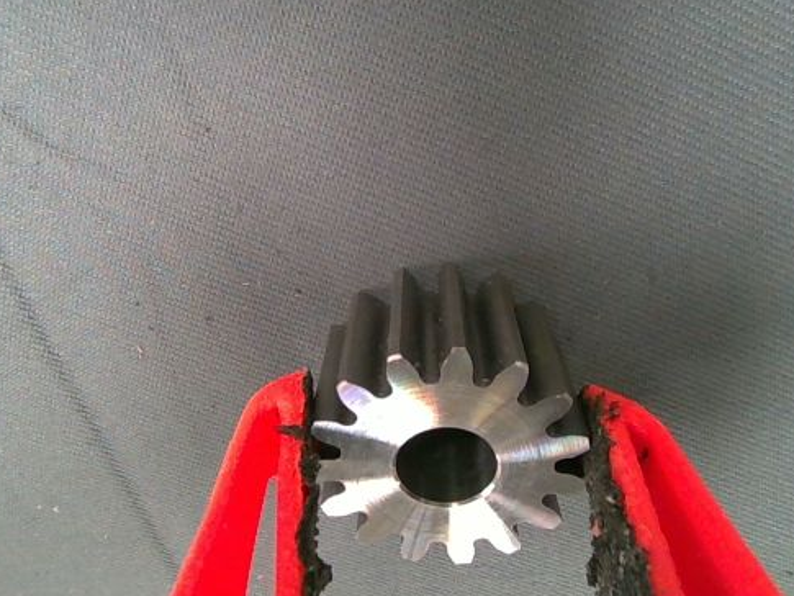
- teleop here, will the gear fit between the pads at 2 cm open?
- no
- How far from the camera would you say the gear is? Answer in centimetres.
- 9.5 cm
